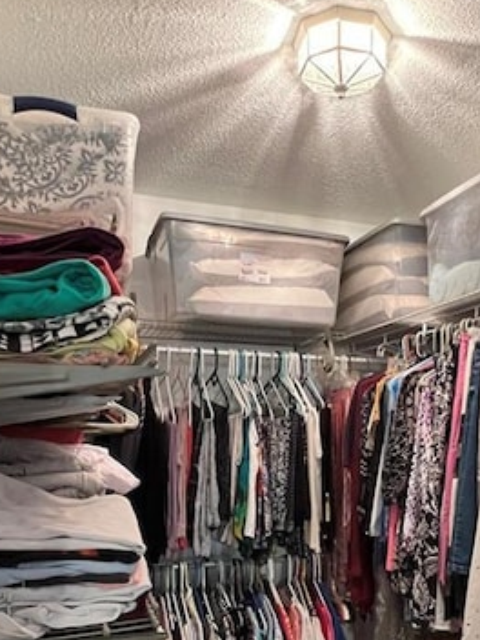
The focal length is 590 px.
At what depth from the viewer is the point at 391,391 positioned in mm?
1897

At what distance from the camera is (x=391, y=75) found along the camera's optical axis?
71.3 inches

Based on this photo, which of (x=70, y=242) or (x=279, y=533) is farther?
(x=279, y=533)

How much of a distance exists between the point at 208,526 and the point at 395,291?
3.59ft

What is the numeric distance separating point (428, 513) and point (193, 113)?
1417 mm

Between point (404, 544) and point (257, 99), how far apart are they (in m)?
1.39

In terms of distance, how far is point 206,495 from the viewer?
196cm

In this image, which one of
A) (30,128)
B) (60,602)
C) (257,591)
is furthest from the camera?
(257,591)

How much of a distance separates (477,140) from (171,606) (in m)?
1.93

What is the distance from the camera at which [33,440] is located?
3.62ft

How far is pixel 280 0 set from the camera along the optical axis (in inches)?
61.8

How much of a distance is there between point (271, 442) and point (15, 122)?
1.20 metres

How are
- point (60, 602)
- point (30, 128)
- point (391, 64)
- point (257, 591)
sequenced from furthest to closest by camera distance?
point (257, 591), point (391, 64), point (30, 128), point (60, 602)

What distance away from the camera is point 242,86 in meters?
1.89

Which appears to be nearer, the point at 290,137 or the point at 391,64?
the point at 391,64

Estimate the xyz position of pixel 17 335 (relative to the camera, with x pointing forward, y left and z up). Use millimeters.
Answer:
(767, 268, -33)

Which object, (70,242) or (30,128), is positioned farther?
(30,128)

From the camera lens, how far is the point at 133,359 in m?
0.93

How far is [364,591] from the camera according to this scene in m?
1.93

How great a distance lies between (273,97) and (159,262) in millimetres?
694

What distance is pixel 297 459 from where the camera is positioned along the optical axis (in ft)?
6.77

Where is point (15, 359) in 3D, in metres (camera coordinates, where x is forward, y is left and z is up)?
(0.76, 0.27, -0.06)

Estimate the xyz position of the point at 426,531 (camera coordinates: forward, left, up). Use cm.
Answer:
(156, -54, -61)
